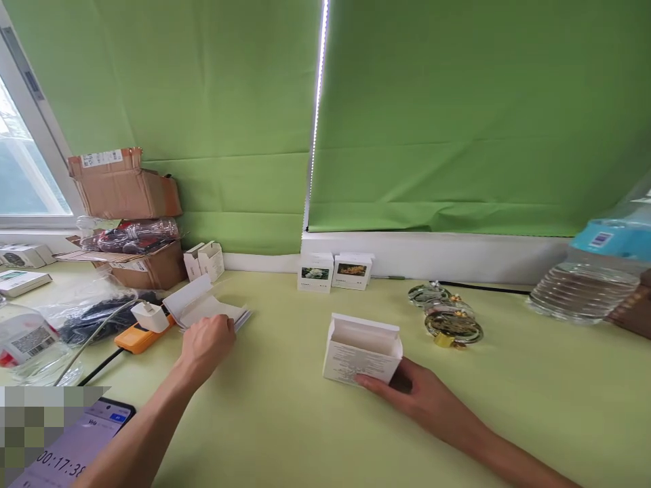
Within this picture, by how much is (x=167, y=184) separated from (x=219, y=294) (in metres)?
0.409

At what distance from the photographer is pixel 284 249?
57.7 centimetres

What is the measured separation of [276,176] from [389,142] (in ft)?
1.040

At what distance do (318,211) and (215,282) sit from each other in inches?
15.56

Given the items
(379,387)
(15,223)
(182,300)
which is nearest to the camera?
(379,387)

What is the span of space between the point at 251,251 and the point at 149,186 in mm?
345

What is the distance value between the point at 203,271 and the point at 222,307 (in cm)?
15.6

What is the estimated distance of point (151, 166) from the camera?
18.78 inches

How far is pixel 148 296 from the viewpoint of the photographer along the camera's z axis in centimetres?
38.8

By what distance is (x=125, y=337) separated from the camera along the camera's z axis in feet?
0.955

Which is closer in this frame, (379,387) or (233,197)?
(379,387)

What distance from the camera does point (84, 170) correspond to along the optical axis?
1.175ft

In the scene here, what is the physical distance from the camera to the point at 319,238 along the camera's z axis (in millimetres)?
618

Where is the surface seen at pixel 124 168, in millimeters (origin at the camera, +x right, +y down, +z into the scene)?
(-450, -234, 368)

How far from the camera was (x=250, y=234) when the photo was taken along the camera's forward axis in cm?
56.3

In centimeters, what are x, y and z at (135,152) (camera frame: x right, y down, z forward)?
(-41.0, -27.6, 36.4)

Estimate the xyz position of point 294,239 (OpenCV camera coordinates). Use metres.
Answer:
(-0.078, -0.016, 0.569)

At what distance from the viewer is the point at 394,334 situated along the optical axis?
32.2cm

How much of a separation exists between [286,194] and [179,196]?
1.032ft

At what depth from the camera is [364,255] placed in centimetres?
58.3

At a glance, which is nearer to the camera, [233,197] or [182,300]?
[182,300]

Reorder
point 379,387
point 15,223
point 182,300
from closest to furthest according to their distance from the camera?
point 379,387 < point 182,300 < point 15,223

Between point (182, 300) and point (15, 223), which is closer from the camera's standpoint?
point (182, 300)
